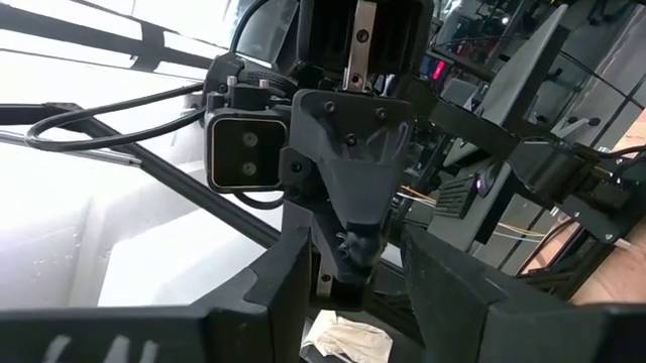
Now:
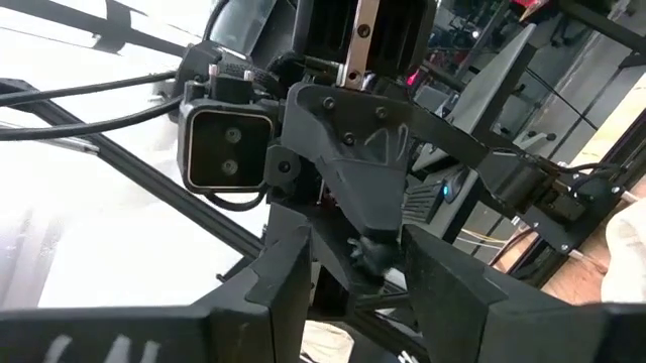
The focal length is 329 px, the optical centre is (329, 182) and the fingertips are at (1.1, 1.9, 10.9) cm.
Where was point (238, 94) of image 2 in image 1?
[254, 101]
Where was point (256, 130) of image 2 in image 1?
[272, 134]
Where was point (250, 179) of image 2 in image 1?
[269, 179]
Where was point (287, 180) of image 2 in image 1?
[299, 180]
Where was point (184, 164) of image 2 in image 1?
[208, 167]
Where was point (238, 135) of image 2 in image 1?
[255, 139]
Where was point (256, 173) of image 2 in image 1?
[273, 174]
